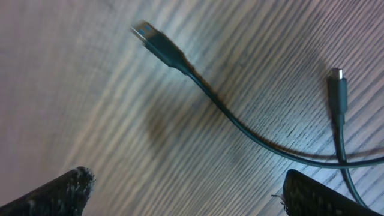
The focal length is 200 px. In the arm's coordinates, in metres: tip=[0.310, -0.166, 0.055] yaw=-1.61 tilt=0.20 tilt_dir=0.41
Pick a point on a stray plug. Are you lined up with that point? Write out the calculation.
Stray plug: pixel (152, 39)
Spot straight below the gripper: (197, 131)
Offset right in the image ≈ -0.033 m
Offset up in the image ≈ 0.070 m
Image right, in the arm's axes = (cos(yaw), sin(yaw)) = (cos(-1.61), sin(-1.61)) = (-0.039, -0.999)
Image up, in the arm's axes = (-sin(yaw), cos(yaw)) = (0.999, -0.039)
Move = offset right × image right + offset up × image up = -0.033 × (-0.039, -0.999) + 0.070 × (0.999, -0.039) = (0.071, 0.030) m
Target = tip + move = (0.310, -0.166) + (0.071, 0.030) = (0.381, -0.136) m
Length of the move = √(0.071² + 0.030²) = 0.077 m
Lined up (within 0.02 m)? 0.077 ≥ 0.02, so no
